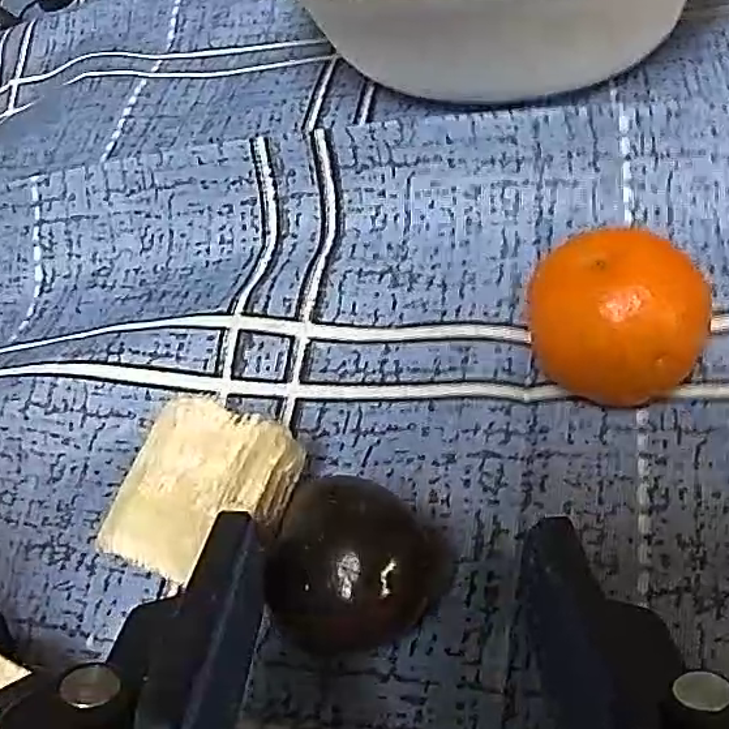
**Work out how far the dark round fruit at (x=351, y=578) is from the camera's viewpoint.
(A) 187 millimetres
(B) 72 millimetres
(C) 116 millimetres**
(C) 116 millimetres

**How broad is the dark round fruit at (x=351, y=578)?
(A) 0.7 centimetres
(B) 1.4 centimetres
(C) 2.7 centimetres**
(C) 2.7 centimetres

